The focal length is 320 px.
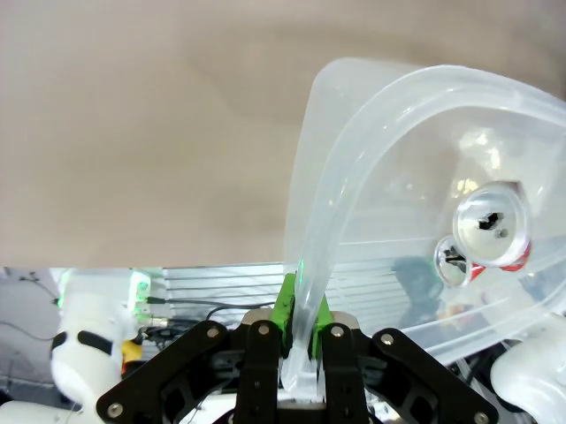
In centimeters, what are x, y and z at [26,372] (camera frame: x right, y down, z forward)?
(-235.9, 143.7, 200.5)

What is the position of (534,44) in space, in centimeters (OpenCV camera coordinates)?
(33.5, -22.9, 28.4)

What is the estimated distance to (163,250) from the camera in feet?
1.20

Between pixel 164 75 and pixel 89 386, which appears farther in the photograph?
pixel 89 386

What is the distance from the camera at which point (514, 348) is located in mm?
480

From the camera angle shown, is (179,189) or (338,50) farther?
(179,189)

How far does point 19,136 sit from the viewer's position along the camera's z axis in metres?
0.24

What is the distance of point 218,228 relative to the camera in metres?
0.36

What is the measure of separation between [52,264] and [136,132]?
9.08 inches

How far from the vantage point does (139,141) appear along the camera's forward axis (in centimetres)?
28.4

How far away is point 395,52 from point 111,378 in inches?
21.15

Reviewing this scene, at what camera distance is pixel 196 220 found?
350mm

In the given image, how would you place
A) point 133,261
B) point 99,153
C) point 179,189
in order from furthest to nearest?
point 133,261 > point 179,189 > point 99,153

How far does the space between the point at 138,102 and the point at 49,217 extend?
18.2 centimetres

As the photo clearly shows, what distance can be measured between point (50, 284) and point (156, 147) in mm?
1800

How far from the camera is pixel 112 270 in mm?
495

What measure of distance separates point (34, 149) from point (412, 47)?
40.5cm

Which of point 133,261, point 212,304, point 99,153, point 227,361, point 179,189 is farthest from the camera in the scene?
point 212,304

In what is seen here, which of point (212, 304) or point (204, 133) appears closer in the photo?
point (204, 133)

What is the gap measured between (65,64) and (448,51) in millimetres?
387

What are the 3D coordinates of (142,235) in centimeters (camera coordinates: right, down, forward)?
(-16.2, 2.2, 34.8)

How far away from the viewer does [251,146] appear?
1.024 ft

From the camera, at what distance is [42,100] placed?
233 mm
